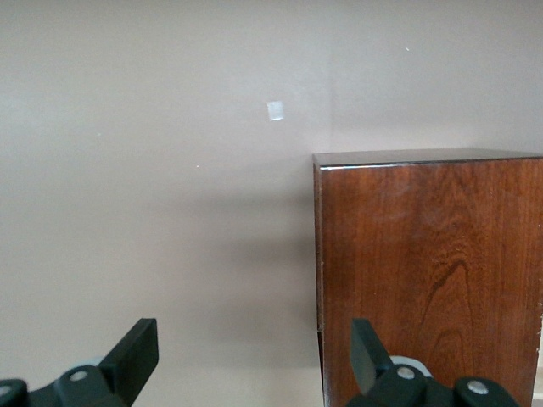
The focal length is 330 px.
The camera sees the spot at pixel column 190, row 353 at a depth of 66.0 centimeters.
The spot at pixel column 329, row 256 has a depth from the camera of 37.9 centimeters.
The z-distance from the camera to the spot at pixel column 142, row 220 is 60.6 centimeters.
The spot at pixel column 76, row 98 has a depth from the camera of 56.5 centimeters.
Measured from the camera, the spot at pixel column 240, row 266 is 61.3 centimeters away.
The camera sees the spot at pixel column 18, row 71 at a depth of 56.1 centimeters.
